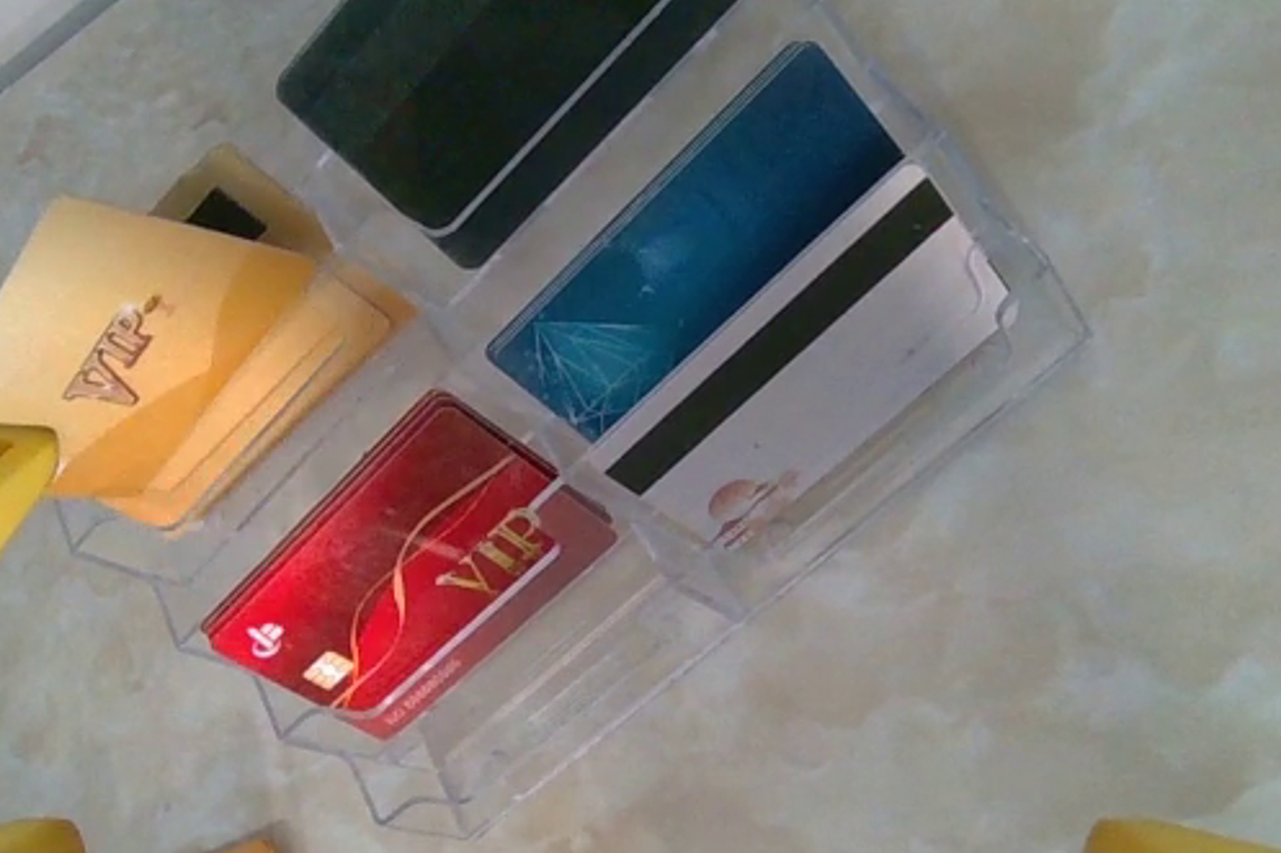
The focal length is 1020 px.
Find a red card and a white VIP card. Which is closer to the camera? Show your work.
Red card: at (452, 537), depth ≈ 22.9 cm
White VIP card: at (893, 297), depth ≈ 20.4 cm
Compare the depths: 20.4 < 22.9
Closer to the camera: white VIP card
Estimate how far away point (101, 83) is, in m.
0.50
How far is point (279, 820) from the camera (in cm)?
31.3
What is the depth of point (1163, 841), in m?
0.08
